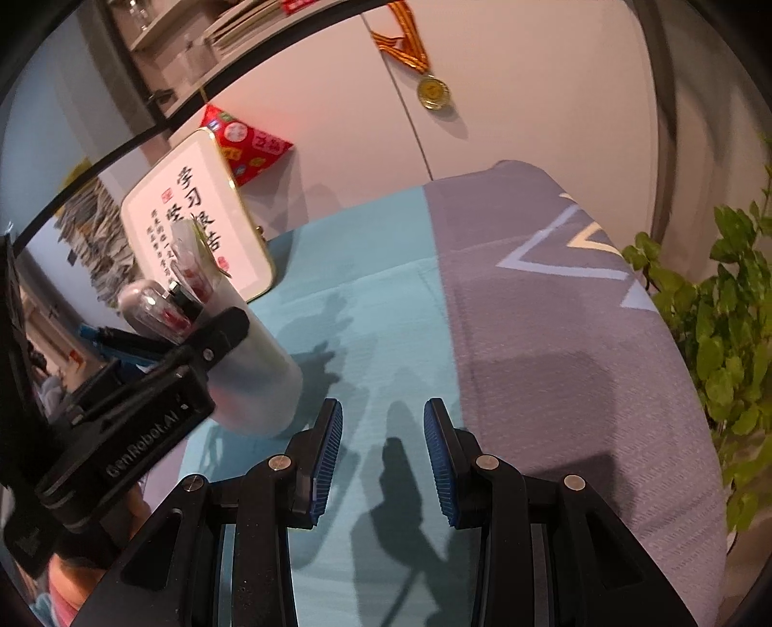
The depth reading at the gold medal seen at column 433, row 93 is three hundred eighty-three millimetres.
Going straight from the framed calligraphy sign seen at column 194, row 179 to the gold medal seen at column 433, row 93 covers three hundred ninety-eight millimetres.
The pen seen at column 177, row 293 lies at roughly one hundred thirteen millimetres from the camera.
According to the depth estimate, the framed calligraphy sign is two hundred seventy-nine millimetres from the camera.
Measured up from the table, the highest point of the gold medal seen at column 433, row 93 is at one hundred thirty-three millimetres.
